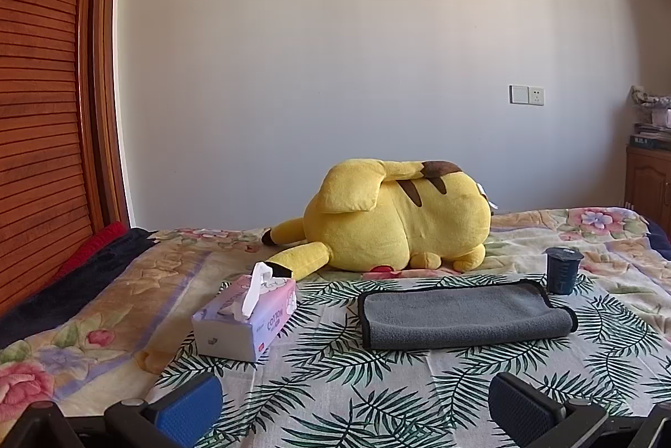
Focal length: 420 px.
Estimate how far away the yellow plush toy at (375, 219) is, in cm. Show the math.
Actual size ≈ 20.6 cm
Endpoints: (373, 159), (378, 265)
Apparent size = √((378 − 373)² + (265 − 159)²) = 106 px
Distance from the camera = focal length × actual size / apparent size = 420 × 20.6 / 106 = 81.6 cm
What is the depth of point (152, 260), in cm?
77.8
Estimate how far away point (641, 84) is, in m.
1.507
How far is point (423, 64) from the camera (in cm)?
153.9
